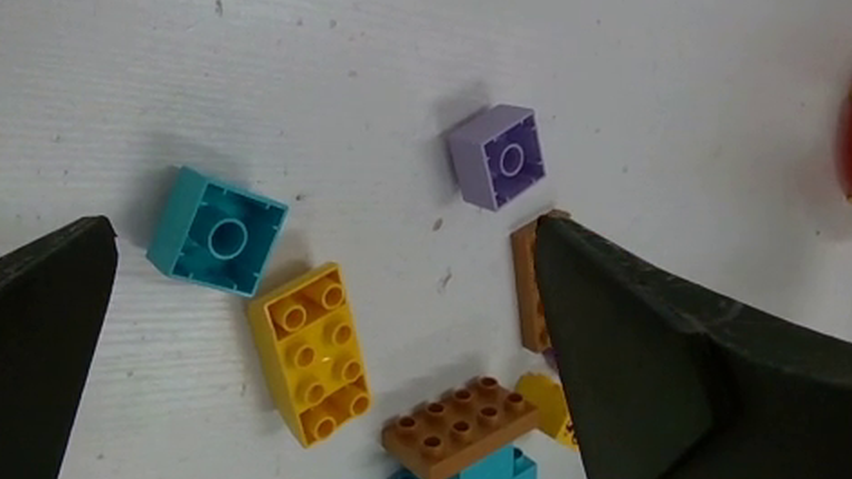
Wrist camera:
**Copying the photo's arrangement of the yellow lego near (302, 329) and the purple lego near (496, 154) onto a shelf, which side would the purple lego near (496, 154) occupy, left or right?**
right

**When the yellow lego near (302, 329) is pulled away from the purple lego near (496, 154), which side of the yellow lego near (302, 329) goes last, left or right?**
right

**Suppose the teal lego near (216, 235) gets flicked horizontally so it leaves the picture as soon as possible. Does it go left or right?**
left

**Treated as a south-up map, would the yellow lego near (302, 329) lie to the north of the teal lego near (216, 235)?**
yes

